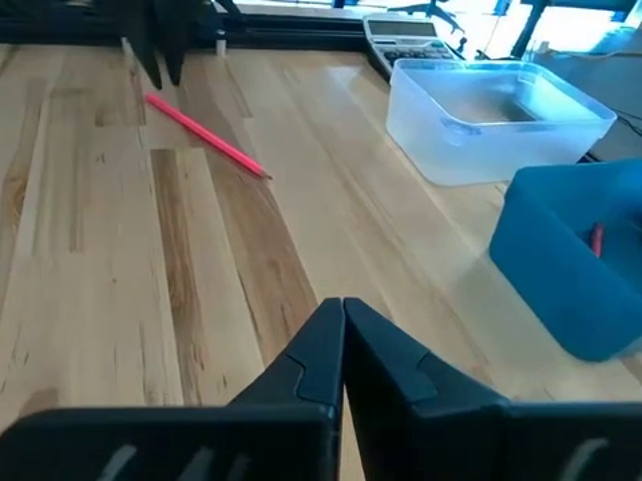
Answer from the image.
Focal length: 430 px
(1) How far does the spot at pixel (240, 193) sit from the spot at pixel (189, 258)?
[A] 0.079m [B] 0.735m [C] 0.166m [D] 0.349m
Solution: A
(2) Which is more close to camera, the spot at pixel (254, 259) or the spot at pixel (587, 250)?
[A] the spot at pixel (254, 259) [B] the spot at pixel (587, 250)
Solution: B
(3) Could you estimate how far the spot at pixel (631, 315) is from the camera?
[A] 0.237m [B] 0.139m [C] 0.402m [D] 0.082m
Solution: A
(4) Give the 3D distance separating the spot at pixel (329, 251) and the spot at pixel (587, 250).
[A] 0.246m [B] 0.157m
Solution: B
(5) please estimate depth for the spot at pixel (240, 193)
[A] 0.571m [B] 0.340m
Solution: B
